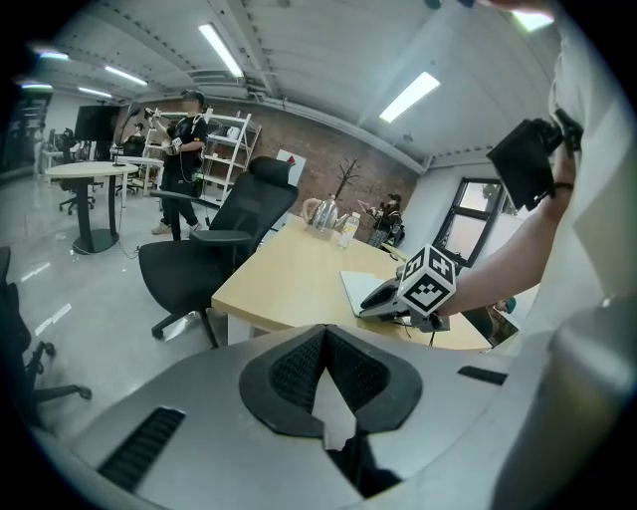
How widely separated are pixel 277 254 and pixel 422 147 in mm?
3911

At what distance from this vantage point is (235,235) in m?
0.511

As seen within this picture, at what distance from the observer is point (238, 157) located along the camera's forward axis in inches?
112.13

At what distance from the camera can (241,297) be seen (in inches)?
9.81

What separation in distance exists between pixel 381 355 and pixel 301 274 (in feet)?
1.150

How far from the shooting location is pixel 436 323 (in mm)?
237

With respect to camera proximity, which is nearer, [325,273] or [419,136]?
[325,273]

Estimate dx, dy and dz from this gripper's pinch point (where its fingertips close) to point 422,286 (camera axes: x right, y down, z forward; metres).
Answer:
(0.139, -0.005, 0.085)

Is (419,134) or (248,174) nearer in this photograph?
(248,174)

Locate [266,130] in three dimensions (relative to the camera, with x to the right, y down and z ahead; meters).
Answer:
(-1.275, -2.793, 2.752)

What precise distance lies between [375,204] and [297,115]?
2.801 metres

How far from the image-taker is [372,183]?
10.826 feet

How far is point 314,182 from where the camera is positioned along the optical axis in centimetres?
324.2

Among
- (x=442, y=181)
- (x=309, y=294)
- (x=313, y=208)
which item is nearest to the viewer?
(x=309, y=294)

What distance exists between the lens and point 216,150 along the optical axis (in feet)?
8.849

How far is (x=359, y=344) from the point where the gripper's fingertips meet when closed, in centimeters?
3.3

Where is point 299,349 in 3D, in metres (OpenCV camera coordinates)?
(-0.013, 0.054, 0.076)

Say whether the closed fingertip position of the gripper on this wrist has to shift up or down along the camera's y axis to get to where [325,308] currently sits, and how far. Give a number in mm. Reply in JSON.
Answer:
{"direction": "down", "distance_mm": 67}

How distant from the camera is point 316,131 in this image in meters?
2.835

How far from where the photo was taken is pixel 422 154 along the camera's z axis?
2.803 meters

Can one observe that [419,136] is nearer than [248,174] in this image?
No

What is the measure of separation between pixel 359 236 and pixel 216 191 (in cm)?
381.9

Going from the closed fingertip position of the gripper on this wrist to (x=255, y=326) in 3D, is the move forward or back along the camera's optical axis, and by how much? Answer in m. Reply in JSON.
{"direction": "forward", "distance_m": 0.127}

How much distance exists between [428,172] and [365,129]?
1.818 meters

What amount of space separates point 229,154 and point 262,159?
3.049 meters

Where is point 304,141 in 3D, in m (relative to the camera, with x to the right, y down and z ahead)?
(-0.407, -2.501, 2.909)

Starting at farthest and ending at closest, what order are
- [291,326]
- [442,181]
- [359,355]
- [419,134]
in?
[442,181]
[419,134]
[291,326]
[359,355]
